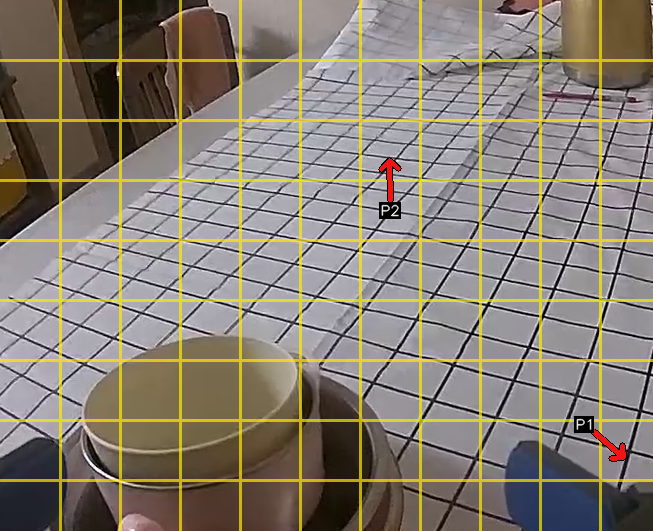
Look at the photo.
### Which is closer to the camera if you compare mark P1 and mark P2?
mark P1

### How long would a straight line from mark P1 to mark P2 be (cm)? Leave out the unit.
49.7

